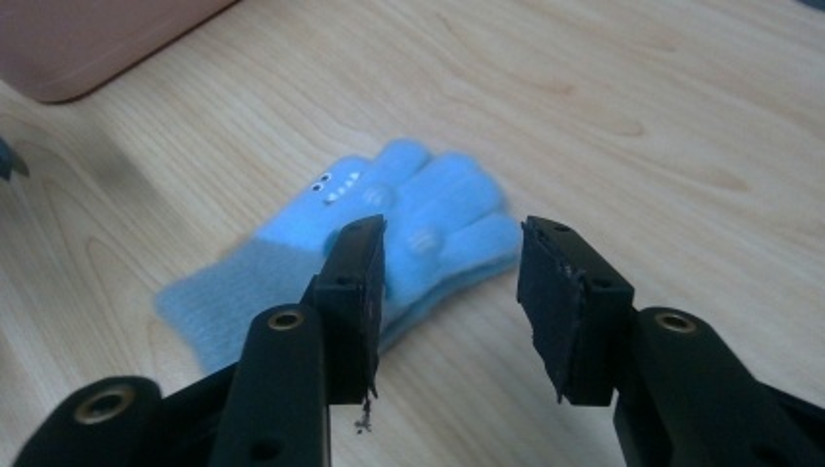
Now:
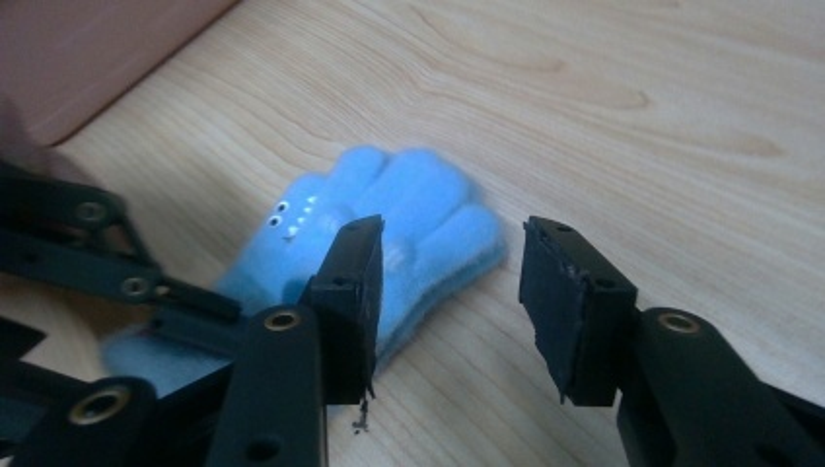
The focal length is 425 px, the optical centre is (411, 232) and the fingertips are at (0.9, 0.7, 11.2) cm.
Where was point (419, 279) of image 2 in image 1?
[442, 266]
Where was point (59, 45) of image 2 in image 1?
[93, 1]
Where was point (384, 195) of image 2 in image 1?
[425, 186]
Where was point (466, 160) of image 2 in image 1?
[484, 164]
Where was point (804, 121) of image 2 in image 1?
[766, 164]
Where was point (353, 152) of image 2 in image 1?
[399, 143]
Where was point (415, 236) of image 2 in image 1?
[446, 228]
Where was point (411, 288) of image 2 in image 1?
[433, 273]
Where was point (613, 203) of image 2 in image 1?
[609, 216]
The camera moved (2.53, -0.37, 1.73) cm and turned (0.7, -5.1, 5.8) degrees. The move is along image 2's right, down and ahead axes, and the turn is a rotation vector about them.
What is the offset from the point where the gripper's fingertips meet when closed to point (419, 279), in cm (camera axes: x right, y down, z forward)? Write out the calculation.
In image 1: (442, 266)
Lens distortion: small
Corrected for the turn = (442, 266) rotated by (-0.7, 5.1, -5.8) degrees = (484, 266)
Disparity in x = 484 − 419 = 65 px
Pixels from centre = 484 − 411 = 73 px
Depth = (focal length × move right − pixels from centre × move ahead) ÷ disparity = (425 × 2.53 − 73 × 1.73) ÷ 65 = (1075.25 − 126.29) ÷ 65 = 948.96 ÷ 65 = 14.6 cm
Right of the camera = (x − centre x) × depth ÷ focal length = (419 − 411) × 14.6 ÷ 425 = 0.3 cm
Down from the camera = (y − centre y) × depth ÷ focal length = (279 − 232) × 14.6 ÷ 425 = 1.6 cm
From the fingertips = (right, down, depth) − fingertips = (0.3, 1.6, 14.6) − (0.9, 0.7, 11.2) = (-0.6, 0.9, 3.4) cm
Is that point where the fingertips would close? no
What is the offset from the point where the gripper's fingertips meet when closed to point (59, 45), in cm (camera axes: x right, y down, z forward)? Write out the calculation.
In image 1: (93, 1)
Lens distortion: small
Corrected for the turn = (93, 1) rotated by (-0.7, 5.1, -5.8) degrees = (131, 51)
Disparity in x = 131 − 59 = 72 px
Pixels from centre = 131 − 411 = -280 px
Depth = (focal length × move right − pixels from centre × move ahead) ÷ disparity = (425 × 2.53 − (-280) × 1.73) ÷ 72 = (1075.25 − (-484.4)) ÷ 72 = 1559.65 ÷ 72 = 21.7 cm
Right of the camera ≈ -18.2 cm
Down from the camera ≈ -9.7 cm
From the fingertips = (right, down, depth) − fingertips = (-18.2, -9.7, 21.7) − (0.9, 0.7, 11.2) = (-19.1, -10.4, 10.5) cm
Is that point where the fingertips would close? no
